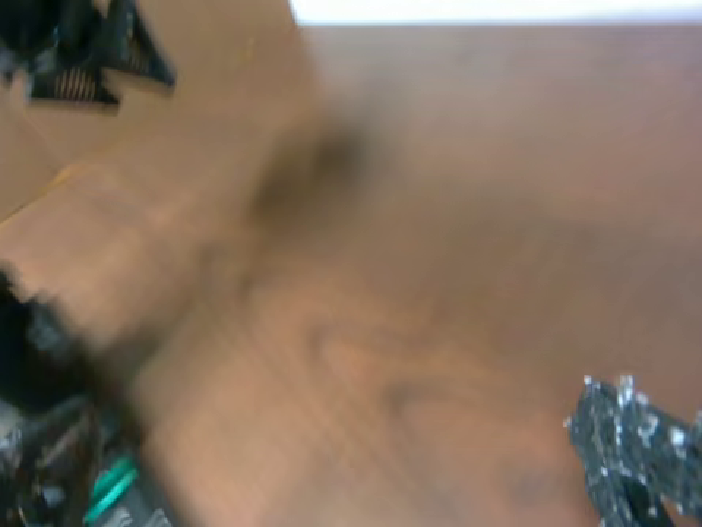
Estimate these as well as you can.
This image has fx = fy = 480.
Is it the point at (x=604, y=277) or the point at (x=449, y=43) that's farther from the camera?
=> point at (x=449, y=43)
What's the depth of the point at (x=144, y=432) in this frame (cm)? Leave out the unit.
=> 38.3
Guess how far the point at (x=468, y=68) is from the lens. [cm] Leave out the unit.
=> 59.8
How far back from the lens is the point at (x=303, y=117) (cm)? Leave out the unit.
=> 66.0
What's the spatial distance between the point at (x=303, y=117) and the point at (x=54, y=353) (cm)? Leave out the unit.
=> 42.8
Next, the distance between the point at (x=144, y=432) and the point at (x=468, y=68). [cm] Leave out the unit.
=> 54.2
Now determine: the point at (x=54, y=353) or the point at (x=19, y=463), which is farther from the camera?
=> point at (x=54, y=353)
